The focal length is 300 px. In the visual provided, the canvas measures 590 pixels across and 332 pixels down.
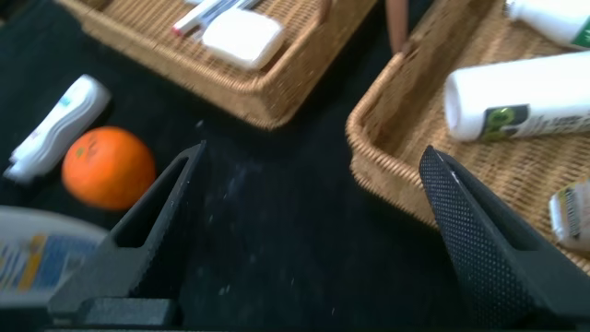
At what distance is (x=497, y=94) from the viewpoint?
211 mm

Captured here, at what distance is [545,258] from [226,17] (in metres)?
0.354

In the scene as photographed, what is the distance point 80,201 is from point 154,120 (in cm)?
12.1

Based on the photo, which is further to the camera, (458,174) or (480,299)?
(458,174)

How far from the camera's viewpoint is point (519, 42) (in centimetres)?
27.7

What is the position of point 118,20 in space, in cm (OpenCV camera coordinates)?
(-25.8, -21.9, 43.9)

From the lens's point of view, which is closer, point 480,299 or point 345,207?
point 480,299

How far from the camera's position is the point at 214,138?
324 millimetres

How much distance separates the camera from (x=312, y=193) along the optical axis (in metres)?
0.274

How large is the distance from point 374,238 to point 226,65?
250 millimetres

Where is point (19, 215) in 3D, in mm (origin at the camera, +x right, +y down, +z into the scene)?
(-184, 31, 199)

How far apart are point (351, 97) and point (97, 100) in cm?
30.3

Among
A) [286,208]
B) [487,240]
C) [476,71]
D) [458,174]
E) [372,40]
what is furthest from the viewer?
[372,40]

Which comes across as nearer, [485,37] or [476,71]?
[476,71]

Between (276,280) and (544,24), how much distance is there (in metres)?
0.306

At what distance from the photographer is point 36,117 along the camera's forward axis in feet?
1.339

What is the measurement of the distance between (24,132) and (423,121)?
1.639ft

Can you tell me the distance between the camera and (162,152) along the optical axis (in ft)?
1.090

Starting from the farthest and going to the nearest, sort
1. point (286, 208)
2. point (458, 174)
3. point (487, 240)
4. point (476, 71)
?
point (286, 208) > point (476, 71) > point (458, 174) > point (487, 240)

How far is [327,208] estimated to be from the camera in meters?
0.265

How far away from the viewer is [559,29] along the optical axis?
0.783 ft

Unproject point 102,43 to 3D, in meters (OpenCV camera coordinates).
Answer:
(-0.284, -0.186, 0.443)

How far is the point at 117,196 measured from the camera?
0.895 feet
